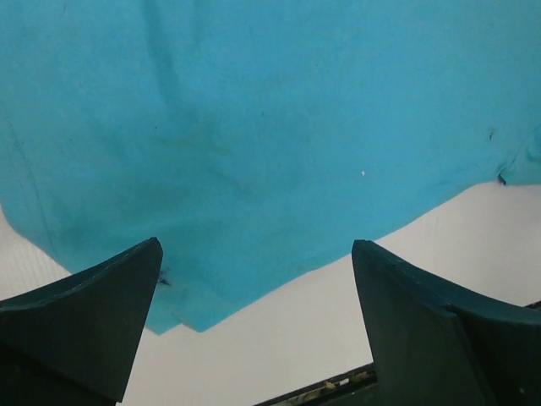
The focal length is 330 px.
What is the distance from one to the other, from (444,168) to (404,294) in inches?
9.37

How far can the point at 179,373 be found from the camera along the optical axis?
0.810 ft

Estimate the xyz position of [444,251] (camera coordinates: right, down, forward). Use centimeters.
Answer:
(16.8, 4.3, 32.1)

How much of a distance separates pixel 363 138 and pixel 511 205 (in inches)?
8.08

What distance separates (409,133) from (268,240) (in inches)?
5.71

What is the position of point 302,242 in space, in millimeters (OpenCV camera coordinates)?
(23, 27, 257)

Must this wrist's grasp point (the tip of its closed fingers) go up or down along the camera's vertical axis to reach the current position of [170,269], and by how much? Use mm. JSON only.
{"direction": "down", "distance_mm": 23}

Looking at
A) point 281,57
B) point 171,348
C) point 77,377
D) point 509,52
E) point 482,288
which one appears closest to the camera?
point 77,377

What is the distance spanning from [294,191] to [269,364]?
0.148 m

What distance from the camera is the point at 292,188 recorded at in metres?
0.242

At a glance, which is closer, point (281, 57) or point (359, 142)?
point (281, 57)

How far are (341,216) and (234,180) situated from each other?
0.093 m

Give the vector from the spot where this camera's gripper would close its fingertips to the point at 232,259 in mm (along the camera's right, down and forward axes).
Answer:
(-22, 19, 90)

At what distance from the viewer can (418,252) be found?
1.010ft

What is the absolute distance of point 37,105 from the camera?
0.176 meters

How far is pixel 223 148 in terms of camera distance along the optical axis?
8.55 inches

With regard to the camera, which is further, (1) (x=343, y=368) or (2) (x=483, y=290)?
(2) (x=483, y=290)

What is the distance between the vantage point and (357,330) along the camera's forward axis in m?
0.305

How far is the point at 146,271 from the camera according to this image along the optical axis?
0.426 feet

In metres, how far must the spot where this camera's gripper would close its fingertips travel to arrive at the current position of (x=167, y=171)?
0.093

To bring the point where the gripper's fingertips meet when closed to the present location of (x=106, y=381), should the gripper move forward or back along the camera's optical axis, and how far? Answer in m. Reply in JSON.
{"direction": "back", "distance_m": 0.052}

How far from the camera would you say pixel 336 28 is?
225mm

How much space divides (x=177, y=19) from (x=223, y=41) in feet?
0.094

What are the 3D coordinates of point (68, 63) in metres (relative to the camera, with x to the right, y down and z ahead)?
(-0.110, -0.077, 0.176)

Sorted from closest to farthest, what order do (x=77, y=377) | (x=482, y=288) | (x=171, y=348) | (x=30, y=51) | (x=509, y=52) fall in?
1. (x=77, y=377)
2. (x=30, y=51)
3. (x=171, y=348)
4. (x=509, y=52)
5. (x=482, y=288)

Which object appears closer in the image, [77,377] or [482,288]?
[77,377]

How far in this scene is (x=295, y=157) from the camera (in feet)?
0.779
